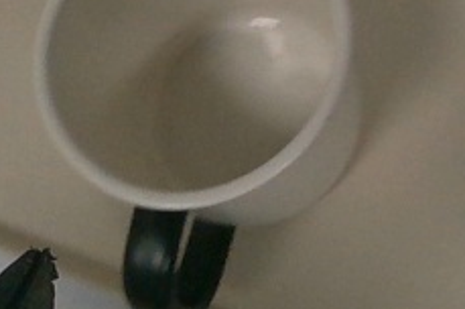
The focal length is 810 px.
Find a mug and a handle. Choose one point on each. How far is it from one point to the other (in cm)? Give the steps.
Mug: at (195, 88), depth ≈ 31.7 cm
Handle: at (169, 285), depth ≈ 23.3 cm
Offset across the image ≈ 5.5 cm
Depth offset = 31.7 - 23.3 = 8.4 cm
Total distance = √(offset across the image² + depth offset²) = √(5.5² + 8.4²) = 10.0 cm
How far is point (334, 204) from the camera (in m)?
0.298
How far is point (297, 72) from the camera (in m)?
0.312
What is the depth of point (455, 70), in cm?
30.6
